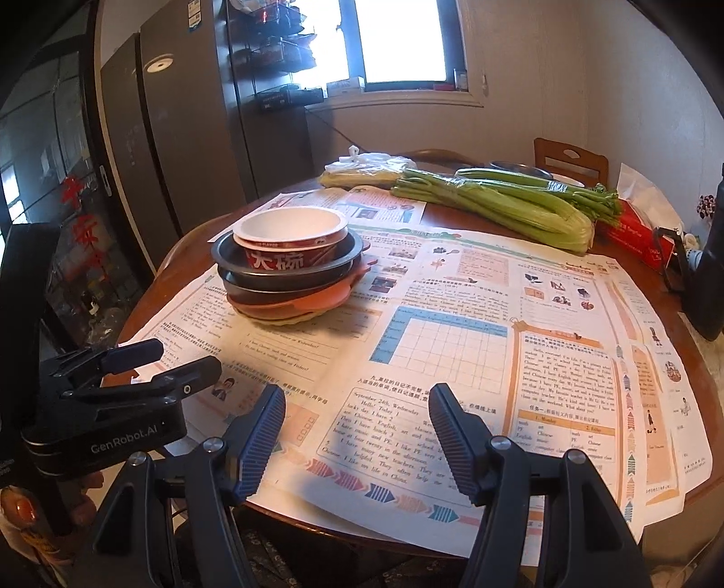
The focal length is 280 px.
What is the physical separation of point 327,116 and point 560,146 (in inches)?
46.29

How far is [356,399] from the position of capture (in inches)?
7.64

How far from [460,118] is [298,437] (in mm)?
1482

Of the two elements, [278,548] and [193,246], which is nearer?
[278,548]

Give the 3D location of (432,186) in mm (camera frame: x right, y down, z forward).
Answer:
(140, -248, 475)

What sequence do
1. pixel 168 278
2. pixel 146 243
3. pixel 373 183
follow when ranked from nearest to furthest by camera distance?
pixel 168 278
pixel 373 183
pixel 146 243

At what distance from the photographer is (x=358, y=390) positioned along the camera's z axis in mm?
200

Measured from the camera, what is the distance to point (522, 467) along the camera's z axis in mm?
61

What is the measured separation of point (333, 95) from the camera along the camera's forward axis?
110.8cm

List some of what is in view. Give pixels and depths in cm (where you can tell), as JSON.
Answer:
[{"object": "red-and-white paper bowl", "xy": [292, 230]}, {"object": "orange plate", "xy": [316, 297], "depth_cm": 21.0}]

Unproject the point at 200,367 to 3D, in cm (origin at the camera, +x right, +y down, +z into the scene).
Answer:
(-9.8, 3.1, 15.1)

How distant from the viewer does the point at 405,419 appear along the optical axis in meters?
0.177

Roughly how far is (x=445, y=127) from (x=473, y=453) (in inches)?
58.48

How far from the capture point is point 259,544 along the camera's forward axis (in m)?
0.191

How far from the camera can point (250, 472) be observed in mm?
72

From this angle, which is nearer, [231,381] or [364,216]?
[231,381]

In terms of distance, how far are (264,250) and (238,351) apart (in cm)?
10.0

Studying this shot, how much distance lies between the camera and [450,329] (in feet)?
0.775
